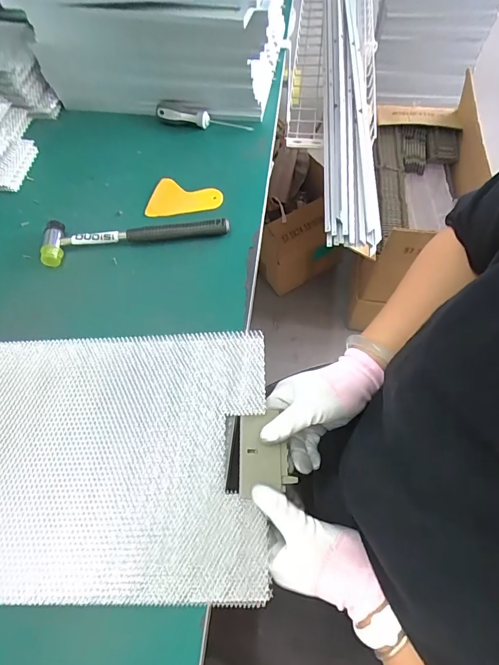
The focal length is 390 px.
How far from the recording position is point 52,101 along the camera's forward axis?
0.630m

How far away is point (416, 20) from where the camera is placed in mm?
1206

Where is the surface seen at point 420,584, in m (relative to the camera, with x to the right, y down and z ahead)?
(0.109, 0.161, 0.248)

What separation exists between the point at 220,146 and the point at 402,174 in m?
0.674

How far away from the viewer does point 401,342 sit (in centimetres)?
39.3

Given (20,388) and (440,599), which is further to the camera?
(20,388)

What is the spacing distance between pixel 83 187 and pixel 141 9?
23.6 centimetres

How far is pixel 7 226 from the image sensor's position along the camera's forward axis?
1.752 feet

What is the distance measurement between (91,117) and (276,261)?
0.681m

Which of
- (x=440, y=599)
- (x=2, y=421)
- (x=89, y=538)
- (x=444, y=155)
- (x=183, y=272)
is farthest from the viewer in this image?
(x=444, y=155)

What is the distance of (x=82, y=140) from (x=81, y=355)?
38.7cm

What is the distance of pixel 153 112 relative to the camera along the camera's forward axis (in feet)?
2.017

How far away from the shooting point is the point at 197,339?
1.401ft

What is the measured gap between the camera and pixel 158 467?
38.3 centimetres

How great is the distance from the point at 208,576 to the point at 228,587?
0.067 ft

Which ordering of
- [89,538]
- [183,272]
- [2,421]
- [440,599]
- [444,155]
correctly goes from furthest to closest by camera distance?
[444,155] → [183,272] → [2,421] → [89,538] → [440,599]

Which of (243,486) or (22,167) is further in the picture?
(22,167)

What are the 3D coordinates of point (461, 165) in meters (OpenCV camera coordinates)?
(0.597, -0.471, 1.089)

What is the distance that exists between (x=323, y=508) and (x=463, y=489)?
226mm

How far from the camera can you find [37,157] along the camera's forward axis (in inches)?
23.35

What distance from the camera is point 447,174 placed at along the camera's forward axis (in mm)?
1103

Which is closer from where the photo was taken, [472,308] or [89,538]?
[472,308]

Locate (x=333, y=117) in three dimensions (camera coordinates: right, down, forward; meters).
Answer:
(0.192, -0.495, 0.886)
